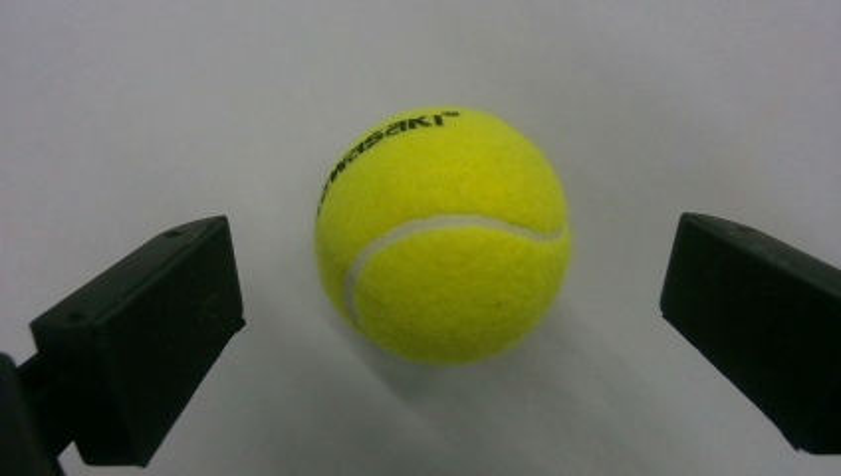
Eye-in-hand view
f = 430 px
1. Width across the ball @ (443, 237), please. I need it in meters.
Roughly 0.058 m
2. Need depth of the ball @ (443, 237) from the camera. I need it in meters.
Roughly 0.087 m
